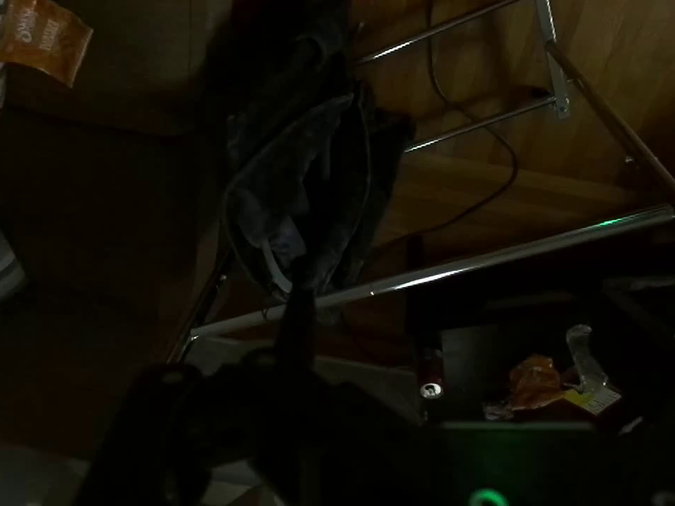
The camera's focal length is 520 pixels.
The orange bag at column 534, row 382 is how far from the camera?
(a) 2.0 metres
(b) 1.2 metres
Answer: (b)
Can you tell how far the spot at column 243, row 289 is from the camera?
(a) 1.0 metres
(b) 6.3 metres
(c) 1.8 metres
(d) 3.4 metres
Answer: (c)
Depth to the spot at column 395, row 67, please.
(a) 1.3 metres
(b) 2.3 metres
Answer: (a)
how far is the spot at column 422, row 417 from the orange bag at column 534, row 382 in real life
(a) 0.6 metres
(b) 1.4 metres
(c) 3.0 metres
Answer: (a)
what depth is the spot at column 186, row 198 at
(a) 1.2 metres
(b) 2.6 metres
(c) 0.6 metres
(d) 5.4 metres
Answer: (a)
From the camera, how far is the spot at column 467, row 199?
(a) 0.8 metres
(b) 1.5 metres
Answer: (b)
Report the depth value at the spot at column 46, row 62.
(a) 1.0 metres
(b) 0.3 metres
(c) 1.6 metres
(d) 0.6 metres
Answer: (a)
